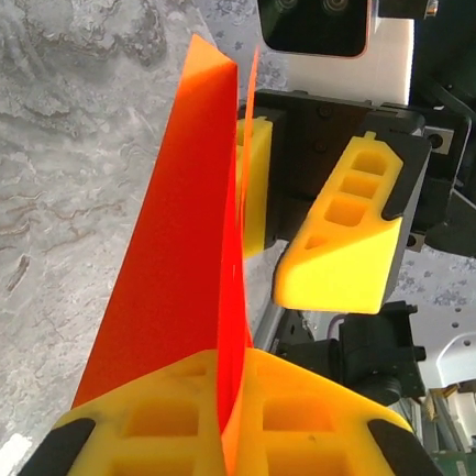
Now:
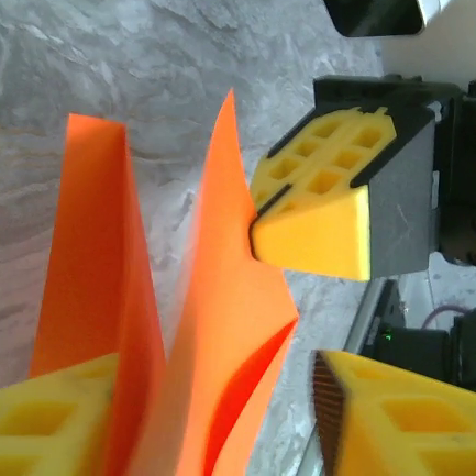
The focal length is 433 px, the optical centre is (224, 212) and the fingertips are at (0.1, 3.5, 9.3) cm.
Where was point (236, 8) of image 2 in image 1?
[67, 96]
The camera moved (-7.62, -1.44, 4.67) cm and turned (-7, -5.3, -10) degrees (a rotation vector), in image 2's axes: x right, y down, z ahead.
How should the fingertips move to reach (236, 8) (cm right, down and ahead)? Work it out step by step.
Same point in image 1: (67, 96)
Lens distortion: small
With the camera's turn undone = (67, 96) rotated by (7, 5.3, 10) degrees = (132, 18)
Parallax in x = 132 - 236 = -104 px
Pixels from centre = 132 - 224 = -92 px
Depth = (focal length * move right - pixels from centre * move ahead) / parallax = (433 * (-7.62) - (-92) * 4.67) / (-104) = (-3299.46 - (-429.64)) / (-104) = -2869.82 / (-104) = 27.6 cm
Right of the camera = (x - centre x) * depth / focal length = (236 - 224) * 27.6 / 433 = 0.8 cm
Down from the camera = (y - centre y) * depth / focal length = (8 - 212) * 27.6 / 433 = -13.0 cm
From the fingertips = (right, down, depth) - fingertips = (0.8, -13.0, 27.6) - (0.1, 3.5, 9.3) = (0.7, -16.5, 18.3) cm
If I closed now, would that point be between the fingertips? no
